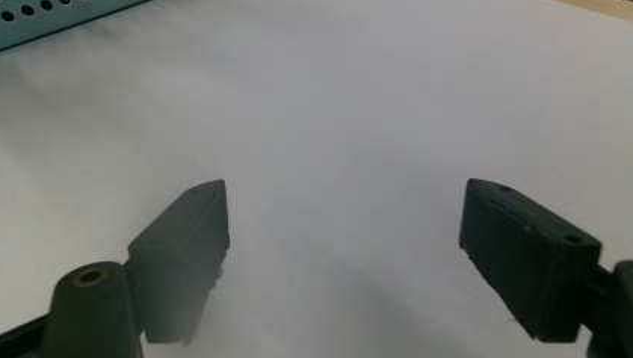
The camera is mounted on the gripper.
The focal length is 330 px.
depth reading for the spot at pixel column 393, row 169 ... 18.5 centimetres
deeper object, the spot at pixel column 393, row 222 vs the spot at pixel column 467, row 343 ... the spot at pixel column 393, row 222
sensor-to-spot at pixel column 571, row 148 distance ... 19.1 centimetres
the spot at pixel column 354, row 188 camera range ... 17.9 centimetres
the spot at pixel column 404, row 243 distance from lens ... 15.7 centimetres
